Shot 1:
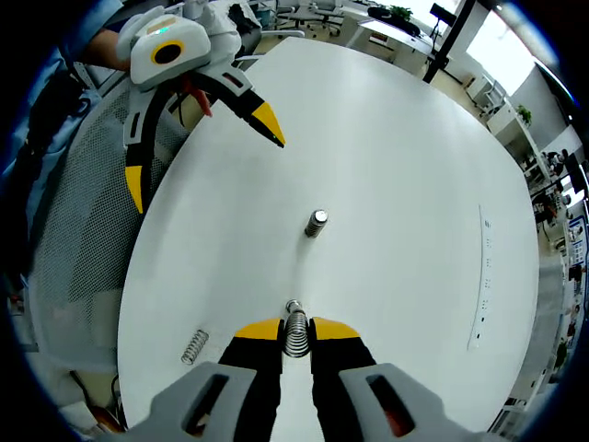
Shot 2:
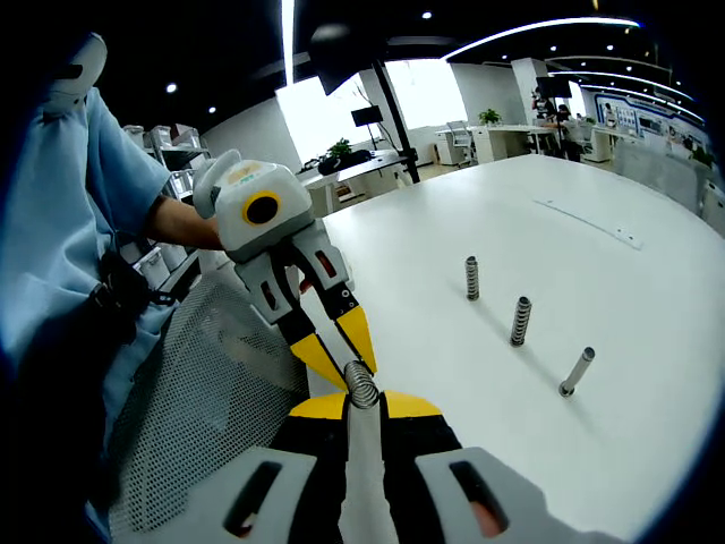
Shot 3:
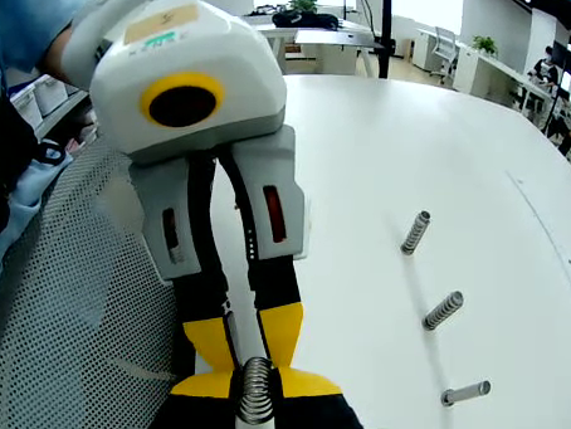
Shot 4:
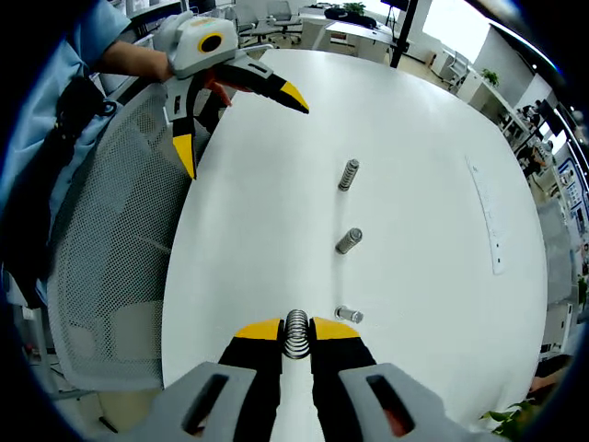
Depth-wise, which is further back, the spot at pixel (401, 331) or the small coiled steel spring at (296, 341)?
Checking the spot at pixel (401, 331) against the small coiled steel spring at (296, 341), the farther from the camera turns out to be the spot at pixel (401, 331).
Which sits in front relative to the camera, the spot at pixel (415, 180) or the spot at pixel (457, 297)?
When the spot at pixel (415, 180) and the spot at pixel (457, 297) are compared by distance to the camera, the closer is the spot at pixel (457, 297).
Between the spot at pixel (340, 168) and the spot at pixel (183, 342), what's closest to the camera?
Between the spot at pixel (340, 168) and the spot at pixel (183, 342), the one closer to the camera is the spot at pixel (183, 342).
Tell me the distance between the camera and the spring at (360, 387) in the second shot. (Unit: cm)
In camera coordinates, the spring at (360, 387) in the second shot has a depth of 12 cm.
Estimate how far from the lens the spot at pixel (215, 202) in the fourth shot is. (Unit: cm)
The spot at pixel (215, 202) in the fourth shot appears at a camera distance of 25 cm.
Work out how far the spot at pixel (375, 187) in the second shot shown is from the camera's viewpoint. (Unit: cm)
The camera sees the spot at pixel (375, 187) in the second shot shown at a depth of 281 cm.
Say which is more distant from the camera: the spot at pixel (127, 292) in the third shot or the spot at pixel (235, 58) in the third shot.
Comparing the spot at pixel (127, 292) in the third shot with the spot at pixel (235, 58) in the third shot, the object at greater depth is the spot at pixel (127, 292) in the third shot.
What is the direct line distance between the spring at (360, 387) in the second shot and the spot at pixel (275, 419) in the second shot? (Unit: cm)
Taking depth into account, the spring at (360, 387) in the second shot and the spot at pixel (275, 419) in the second shot are 16 cm apart.
